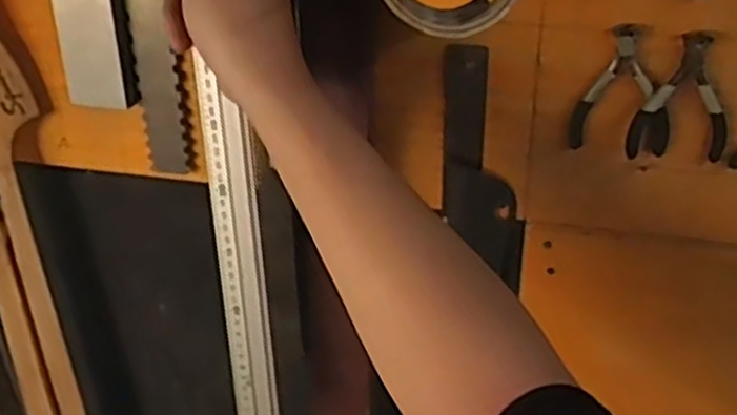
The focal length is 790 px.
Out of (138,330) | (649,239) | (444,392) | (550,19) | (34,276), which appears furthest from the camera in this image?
(138,330)

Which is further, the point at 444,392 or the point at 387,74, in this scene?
the point at 387,74

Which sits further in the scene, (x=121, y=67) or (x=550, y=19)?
(x=121, y=67)

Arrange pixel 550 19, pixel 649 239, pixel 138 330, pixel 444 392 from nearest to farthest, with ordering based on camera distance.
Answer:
1. pixel 444 392
2. pixel 550 19
3. pixel 649 239
4. pixel 138 330

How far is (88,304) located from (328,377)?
285mm

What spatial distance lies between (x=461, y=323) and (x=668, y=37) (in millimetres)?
262

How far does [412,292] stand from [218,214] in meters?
0.198

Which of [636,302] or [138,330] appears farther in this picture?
[138,330]

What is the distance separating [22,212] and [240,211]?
0.808 feet

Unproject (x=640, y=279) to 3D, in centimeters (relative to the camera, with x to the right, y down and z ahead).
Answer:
(23.0, 6.1, 64.6)

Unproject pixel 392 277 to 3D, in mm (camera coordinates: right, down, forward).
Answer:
(15, 42, 475)

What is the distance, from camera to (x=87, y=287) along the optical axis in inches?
32.80

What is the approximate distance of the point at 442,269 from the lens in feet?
1.573

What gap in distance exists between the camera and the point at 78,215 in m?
0.794

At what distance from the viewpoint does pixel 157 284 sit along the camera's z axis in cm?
82.0

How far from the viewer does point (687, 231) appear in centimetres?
60.9

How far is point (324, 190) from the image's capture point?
0.486 m

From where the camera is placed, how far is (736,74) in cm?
54.7

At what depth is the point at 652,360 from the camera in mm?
676

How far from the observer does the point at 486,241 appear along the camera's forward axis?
2.159ft

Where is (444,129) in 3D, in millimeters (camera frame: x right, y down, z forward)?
(61, -62, 626)

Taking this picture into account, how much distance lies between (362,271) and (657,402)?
359 mm

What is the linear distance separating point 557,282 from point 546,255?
28mm
